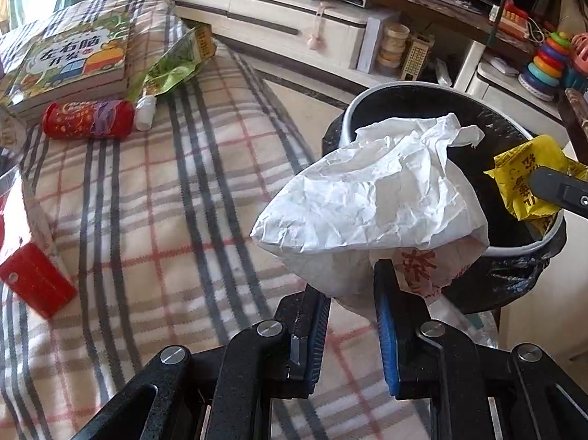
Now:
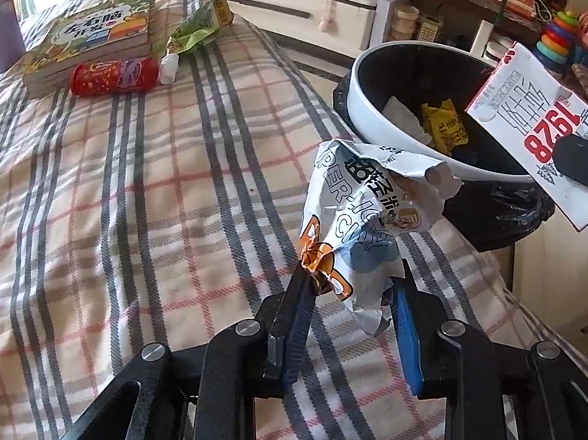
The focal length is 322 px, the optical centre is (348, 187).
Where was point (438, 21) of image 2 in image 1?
[429, 40]
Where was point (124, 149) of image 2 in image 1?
[99, 213]
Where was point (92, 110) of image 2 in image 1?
[65, 158]
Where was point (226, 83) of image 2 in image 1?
[207, 134]
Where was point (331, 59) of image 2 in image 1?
[318, 77]
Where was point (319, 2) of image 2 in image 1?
[308, 18]
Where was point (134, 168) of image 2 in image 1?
[110, 239]
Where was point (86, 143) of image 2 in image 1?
[60, 199]
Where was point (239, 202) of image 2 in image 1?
[223, 285]
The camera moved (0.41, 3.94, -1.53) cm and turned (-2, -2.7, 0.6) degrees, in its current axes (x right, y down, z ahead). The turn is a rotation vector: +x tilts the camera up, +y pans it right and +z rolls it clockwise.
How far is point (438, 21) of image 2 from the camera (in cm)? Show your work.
Match in image 1: (429, 40)
Lens distortion: too large to triangulate
Depth ≈ 103.6 cm
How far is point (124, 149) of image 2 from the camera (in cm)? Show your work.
Match in image 1: (99, 213)
Lens distortion: too large to triangulate
Depth ≈ 18.6 cm
